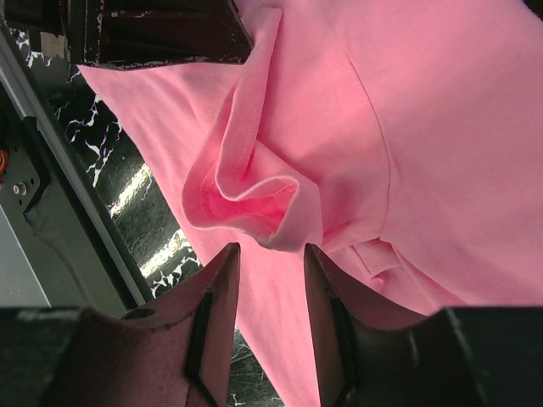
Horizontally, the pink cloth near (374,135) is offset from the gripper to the right.
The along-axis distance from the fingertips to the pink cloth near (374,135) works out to 4.8 centimeters.
